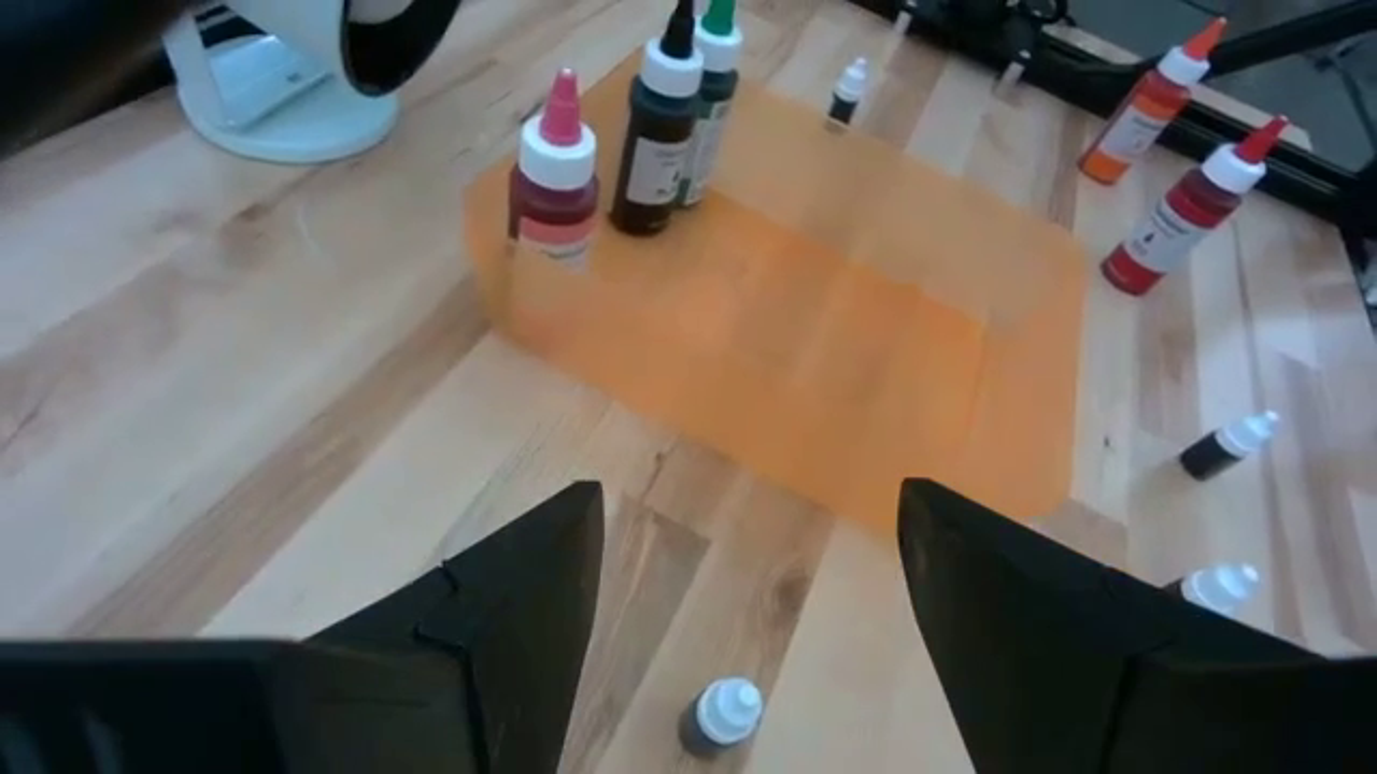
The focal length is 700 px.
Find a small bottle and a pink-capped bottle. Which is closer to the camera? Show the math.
Small bottle: pixel (1201, 201), depth ≈ 40.6 cm
Pink-capped bottle: pixel (551, 192), depth ≈ 25.3 cm
Compare the depths: 25.3 < 40.6
Closer: pink-capped bottle
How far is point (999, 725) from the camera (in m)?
0.077
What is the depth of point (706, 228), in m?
0.395
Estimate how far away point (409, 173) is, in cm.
36.6
